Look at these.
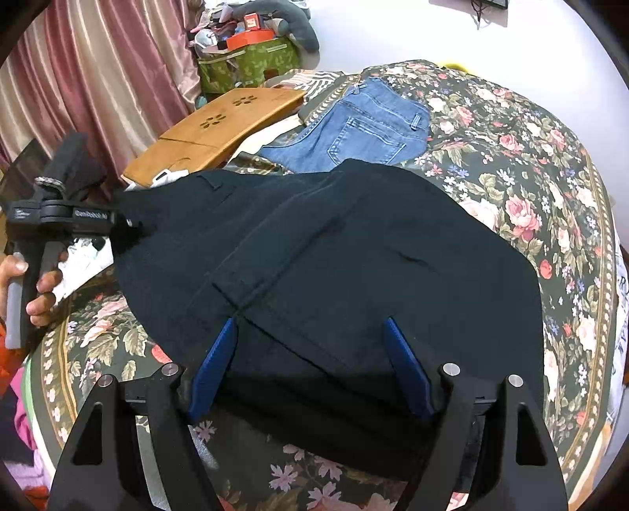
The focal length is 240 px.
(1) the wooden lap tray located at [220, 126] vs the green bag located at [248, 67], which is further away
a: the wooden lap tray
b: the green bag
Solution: b
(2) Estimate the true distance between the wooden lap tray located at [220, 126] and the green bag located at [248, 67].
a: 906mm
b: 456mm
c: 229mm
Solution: a
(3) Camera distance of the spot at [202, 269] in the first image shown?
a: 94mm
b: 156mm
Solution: b
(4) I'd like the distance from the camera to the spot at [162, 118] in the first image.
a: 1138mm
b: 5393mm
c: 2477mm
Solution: a
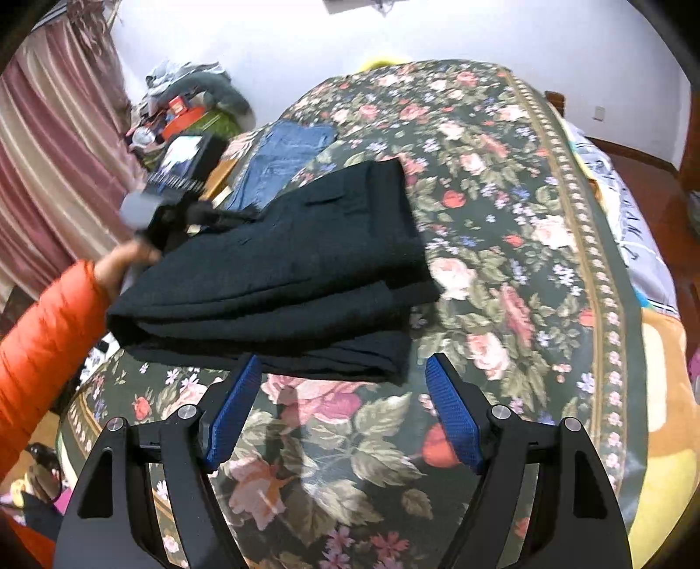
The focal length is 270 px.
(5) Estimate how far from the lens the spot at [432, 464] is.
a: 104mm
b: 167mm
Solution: a
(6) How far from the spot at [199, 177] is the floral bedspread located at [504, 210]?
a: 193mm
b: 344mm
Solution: b
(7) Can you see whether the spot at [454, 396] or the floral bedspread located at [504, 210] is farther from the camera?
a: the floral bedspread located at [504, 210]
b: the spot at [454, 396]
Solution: a
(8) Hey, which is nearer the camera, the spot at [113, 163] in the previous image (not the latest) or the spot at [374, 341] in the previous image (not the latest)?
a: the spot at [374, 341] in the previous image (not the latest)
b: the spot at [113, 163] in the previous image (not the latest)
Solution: a
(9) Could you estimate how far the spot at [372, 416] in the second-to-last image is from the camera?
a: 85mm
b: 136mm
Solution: a
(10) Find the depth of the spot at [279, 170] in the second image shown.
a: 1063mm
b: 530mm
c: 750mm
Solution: b
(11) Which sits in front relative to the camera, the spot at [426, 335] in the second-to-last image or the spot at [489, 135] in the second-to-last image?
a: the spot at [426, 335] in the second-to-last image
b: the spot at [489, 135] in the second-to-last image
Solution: a
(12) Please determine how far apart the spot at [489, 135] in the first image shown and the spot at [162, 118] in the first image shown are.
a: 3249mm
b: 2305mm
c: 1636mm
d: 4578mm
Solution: c
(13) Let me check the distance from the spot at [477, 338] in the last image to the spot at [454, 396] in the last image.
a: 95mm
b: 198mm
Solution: a
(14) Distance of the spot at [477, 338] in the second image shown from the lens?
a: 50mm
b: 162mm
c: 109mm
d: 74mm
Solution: b
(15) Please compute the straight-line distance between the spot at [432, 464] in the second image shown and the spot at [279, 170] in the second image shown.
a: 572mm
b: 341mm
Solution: a
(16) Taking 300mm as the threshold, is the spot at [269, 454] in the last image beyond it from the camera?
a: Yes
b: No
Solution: b
